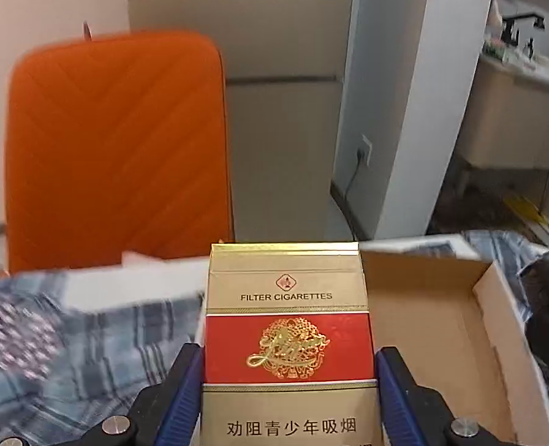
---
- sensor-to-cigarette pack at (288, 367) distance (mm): 109
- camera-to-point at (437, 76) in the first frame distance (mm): 1006
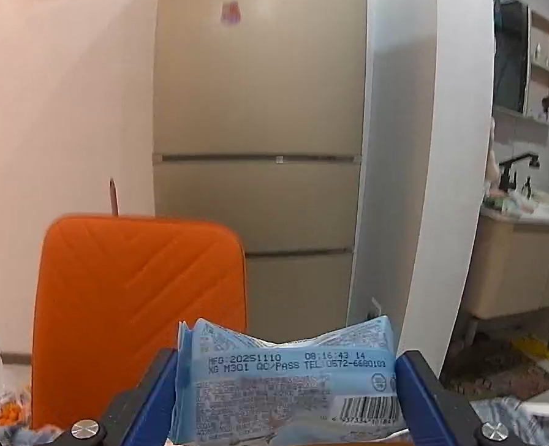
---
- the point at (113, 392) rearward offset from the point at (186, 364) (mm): 408
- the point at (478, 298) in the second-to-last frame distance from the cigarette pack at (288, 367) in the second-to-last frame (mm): 266
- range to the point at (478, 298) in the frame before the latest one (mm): 302
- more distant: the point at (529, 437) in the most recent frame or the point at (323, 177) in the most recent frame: point at (323, 177) in the most recent frame
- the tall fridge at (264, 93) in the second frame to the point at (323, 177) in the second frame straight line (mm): 251
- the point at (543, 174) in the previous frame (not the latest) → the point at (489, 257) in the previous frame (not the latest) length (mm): 1868
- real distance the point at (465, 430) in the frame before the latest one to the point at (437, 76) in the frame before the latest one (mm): 1152
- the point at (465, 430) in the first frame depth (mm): 67
